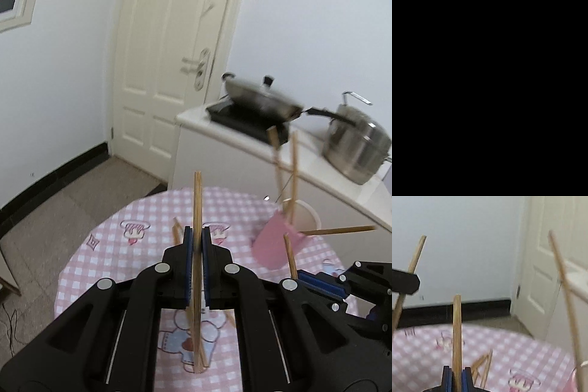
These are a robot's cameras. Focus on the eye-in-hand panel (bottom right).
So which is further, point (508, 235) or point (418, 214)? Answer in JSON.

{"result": "point (508, 235)"}

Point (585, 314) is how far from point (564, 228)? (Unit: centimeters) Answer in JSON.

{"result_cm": 86}

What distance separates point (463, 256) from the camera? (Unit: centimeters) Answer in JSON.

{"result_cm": 159}

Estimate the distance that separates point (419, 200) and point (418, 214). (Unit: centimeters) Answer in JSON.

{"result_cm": 10}

